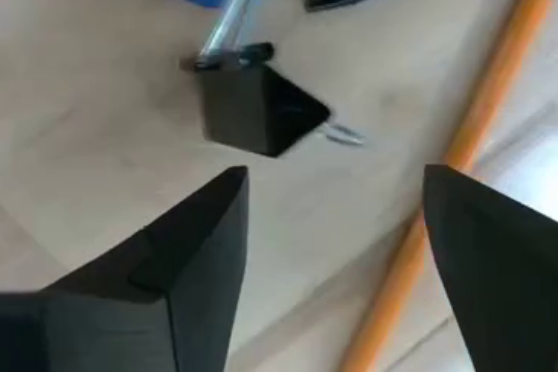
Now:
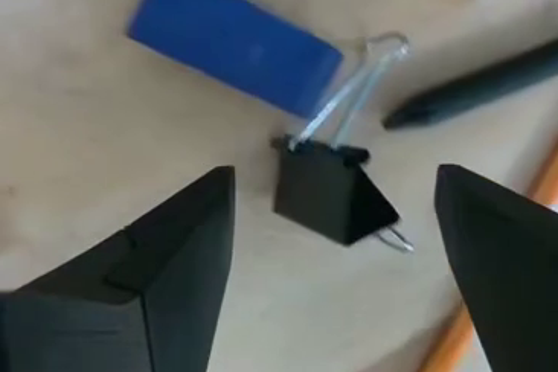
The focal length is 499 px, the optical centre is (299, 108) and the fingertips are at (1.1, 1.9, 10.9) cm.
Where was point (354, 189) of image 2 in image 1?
[266, 90]
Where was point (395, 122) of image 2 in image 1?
[318, 2]
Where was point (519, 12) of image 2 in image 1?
out of view
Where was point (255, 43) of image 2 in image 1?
out of view
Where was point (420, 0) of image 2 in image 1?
out of view
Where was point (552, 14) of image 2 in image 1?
out of view
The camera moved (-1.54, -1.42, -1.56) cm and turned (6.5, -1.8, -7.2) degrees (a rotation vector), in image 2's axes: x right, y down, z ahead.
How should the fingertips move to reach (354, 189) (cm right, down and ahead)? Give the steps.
Match in image 1: (266, 90)
Lens distortion: small
Without the rotation = (266, 90) rotated by (-6.5, 1.8, 7.2) degrees = (281, 144)
Disparity in x = 281 - 354 = -73 px
Pixels from centre = 281 - 299 = -18 px
Depth = (focal length · move right - pixels from centre · move ahead) / disparity = (499 · (-1.54) - (-18) · (-1.56)) / (-73) = (-768.46 - 28.08) / (-73) = -796.54 / (-73) = 10.9 cm
Right of the camera = (x - centre x) · depth / focal length = (354 - 299) · 10.9 / 499 = 1.2 cm
Down from the camera = (y - centre y) · depth / focal length = (189 - 108) · 10.9 / 499 = 1.8 cm
From the fingertips = (right, down, depth) - fingertips = (1.2, 1.8, 10.9) - (1.1, 1.9, 10.9) = (0.1, -0.1, 0.0) cm
Between the fingers? yes
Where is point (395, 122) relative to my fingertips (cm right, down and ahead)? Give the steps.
Match in image 1: (318, 2)
Lens distortion: small
Without the rotation = (318, 2) rotated by (-6.5, 1.8, 7.2) degrees = (343, 64)
Disparity in y = 64 - 122 = -58 px
Pixels from centre = 64 - 108 = -44 px
Depth = (focal length · move down - pixels from centre · move ahead) / disparity = (499 · (-1.42) - (-44) · (-1.56)) / (-58) = (-708.58 - 68.64) / (-58) = -777.22 / (-58) = 13.4 cm
Right of the camera = (x - centre x) · depth / focal length = (395 - 299) · 13.4 / 499 = 2.6 cm
Down from the camera = (y - centre y) · depth / focal length = (122 - 108) · 13.4 / 499 = 0.4 cm
From the fingertips = (right, down, depth) - fingertips = (2.6, 0.4, 13.4) - (1.1, 1.9, 10.9) = (1.5, -1.5, 2.5) cm
Between the fingers? no
